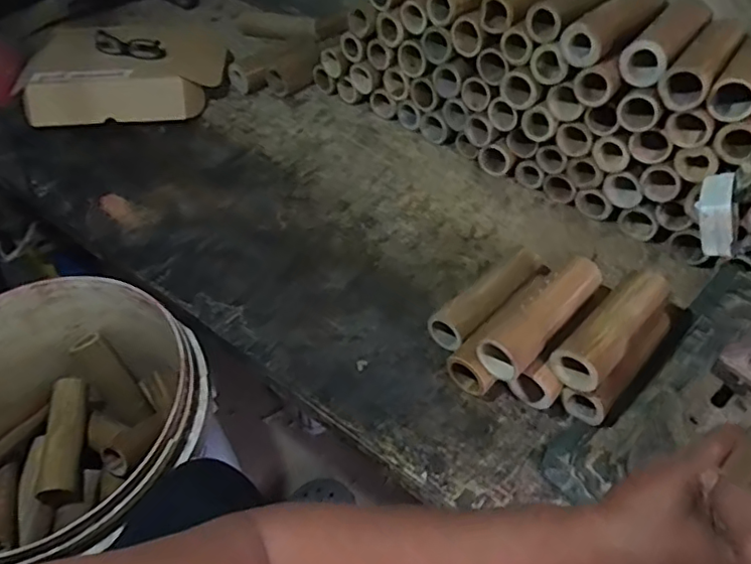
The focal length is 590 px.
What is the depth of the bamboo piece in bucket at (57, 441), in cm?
89.4
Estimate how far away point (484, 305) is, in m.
0.73
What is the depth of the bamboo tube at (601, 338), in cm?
66.7
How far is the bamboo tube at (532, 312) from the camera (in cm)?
66.8
